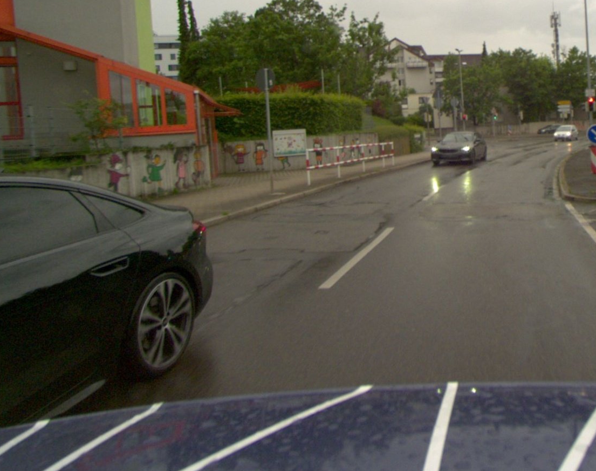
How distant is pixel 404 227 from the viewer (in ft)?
28.5

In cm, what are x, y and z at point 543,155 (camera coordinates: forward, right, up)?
(2245, 1223, 370)

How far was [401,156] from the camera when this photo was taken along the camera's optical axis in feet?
93.1

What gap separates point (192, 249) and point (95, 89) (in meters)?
13.9

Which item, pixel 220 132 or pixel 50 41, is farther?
pixel 220 132

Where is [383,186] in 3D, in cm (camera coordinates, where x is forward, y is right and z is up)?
(1489, 261, 141)

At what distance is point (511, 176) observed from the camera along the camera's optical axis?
1433cm

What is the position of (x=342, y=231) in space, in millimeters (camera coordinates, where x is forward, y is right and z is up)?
(8764, 824, 53)

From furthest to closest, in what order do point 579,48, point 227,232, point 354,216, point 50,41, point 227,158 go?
point 579,48, point 227,158, point 50,41, point 354,216, point 227,232

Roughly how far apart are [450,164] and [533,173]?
632 cm

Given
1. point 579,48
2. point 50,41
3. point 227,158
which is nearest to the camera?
point 50,41

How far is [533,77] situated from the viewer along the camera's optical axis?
65.7 metres

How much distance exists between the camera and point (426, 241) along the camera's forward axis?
7417 millimetres

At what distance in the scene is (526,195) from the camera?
416 inches

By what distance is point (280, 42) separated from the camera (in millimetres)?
41410

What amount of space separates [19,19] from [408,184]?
11.9m

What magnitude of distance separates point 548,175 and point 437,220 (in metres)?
7.61

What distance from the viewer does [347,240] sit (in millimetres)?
8225

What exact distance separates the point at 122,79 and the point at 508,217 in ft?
36.2

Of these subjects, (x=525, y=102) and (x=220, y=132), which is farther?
(x=525, y=102)

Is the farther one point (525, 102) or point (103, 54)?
point (525, 102)

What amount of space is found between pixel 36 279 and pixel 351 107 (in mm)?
22106

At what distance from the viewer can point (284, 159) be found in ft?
69.9
